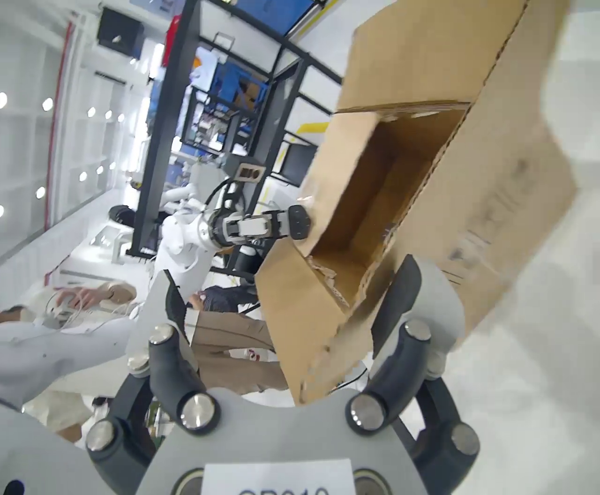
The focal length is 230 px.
Query: From the camera's point of view, is pixel [258, 371] or pixel [357, 216] farther away?
Result: pixel [258, 371]
Query: How far back from the lens is pixel [309, 284]? [metres] Just the number.
Result: 0.335
Query: What is the depth separation between pixel [341, 176] and pixel [187, 255], the farther of the two? [metres] Just the number.
Result: 0.105
Query: Is pixel [356, 448] at a shallower depth than pixel [211, 332]?
Result: Yep
